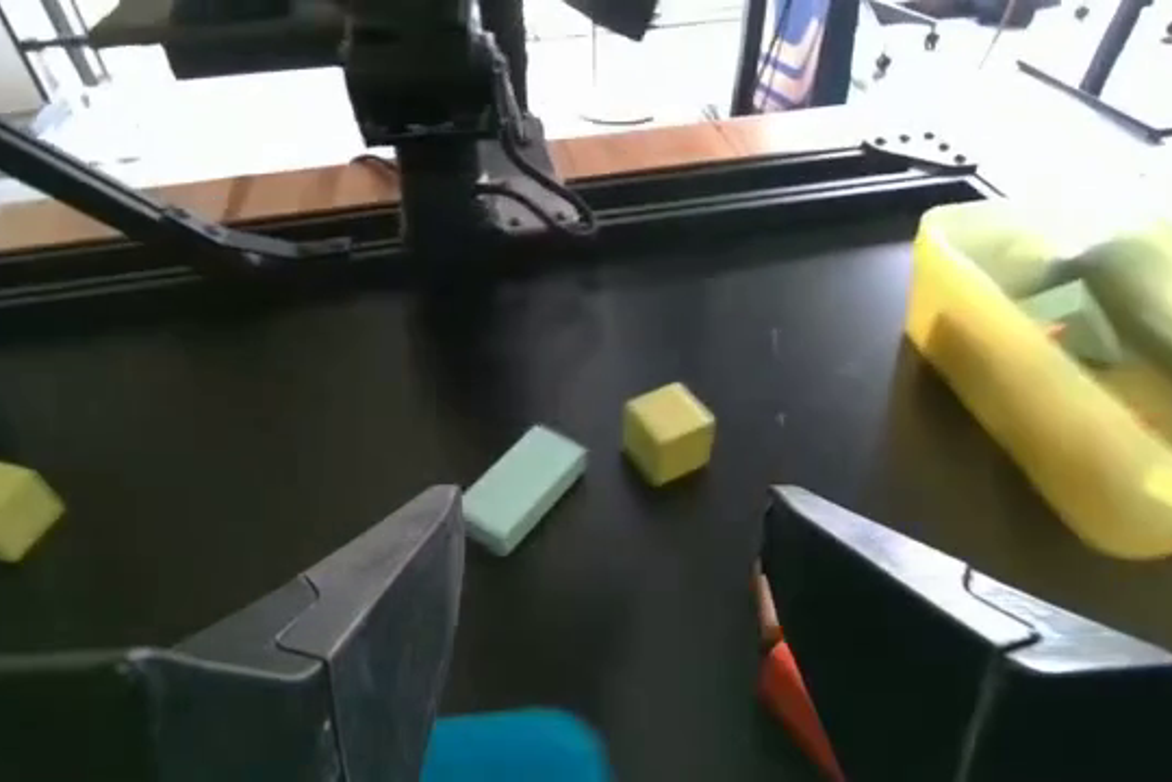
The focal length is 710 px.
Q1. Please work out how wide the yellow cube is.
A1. Around 43mm.

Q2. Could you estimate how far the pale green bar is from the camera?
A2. Around 316mm.

